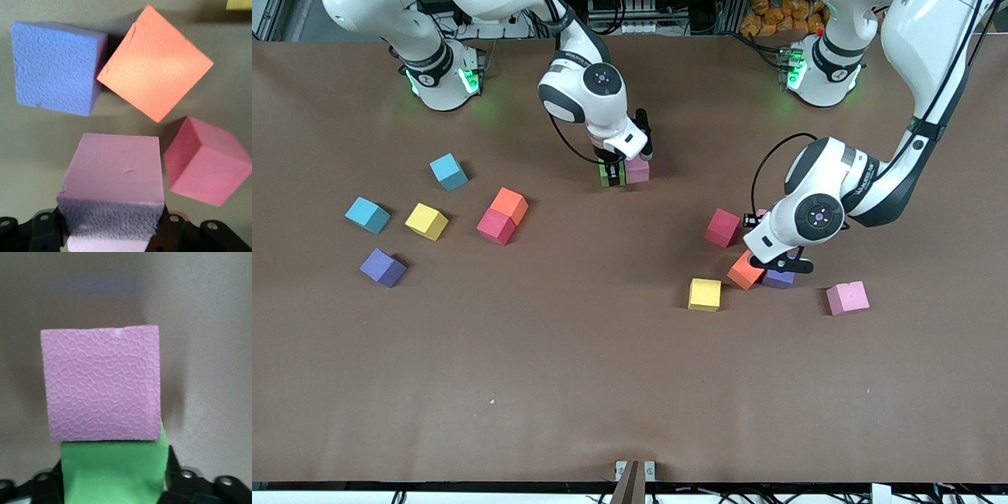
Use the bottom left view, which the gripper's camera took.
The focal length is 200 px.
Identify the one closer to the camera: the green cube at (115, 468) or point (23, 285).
The green cube at (115, 468) is in front.
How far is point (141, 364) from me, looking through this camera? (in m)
Close to 0.101 metres.
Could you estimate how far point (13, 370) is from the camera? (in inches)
Its depth is about 6.8 inches.
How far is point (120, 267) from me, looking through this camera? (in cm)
Estimated at 15.7 centimetres.
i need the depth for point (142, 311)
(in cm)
16.0 centimetres from the camera.
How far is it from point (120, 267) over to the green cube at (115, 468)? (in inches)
Roughly 5.6 inches.
